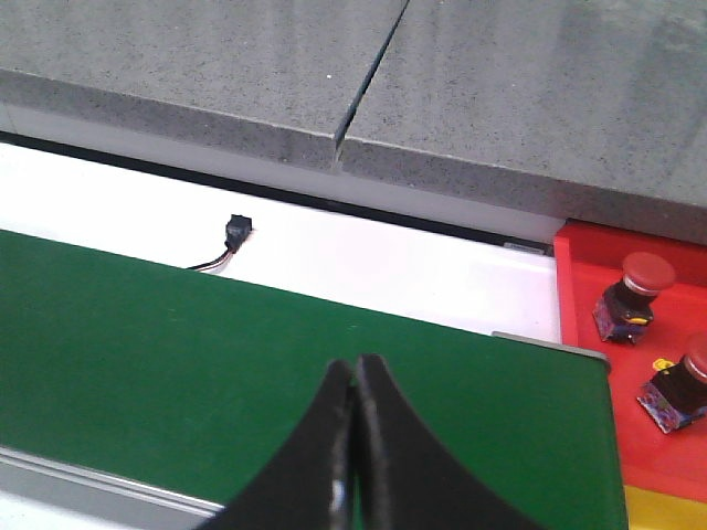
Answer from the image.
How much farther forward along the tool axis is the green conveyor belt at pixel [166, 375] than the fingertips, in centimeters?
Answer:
~18.4 centimeters
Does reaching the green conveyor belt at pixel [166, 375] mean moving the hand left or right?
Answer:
left
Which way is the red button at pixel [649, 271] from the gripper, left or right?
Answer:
right
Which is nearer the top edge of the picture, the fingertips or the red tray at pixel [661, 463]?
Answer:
the fingertips
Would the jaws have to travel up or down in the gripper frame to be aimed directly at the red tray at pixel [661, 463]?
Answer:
down
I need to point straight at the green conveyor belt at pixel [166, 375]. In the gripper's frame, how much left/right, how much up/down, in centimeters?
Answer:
left 11.5 centimeters, then down 11.5 centimeters
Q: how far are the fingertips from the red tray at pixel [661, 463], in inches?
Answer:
~14.2 inches
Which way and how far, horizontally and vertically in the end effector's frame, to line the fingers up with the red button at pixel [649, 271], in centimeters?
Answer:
right 22.0 centimeters, then down 8.7 centimeters
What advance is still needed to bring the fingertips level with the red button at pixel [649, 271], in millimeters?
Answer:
~286 millimeters
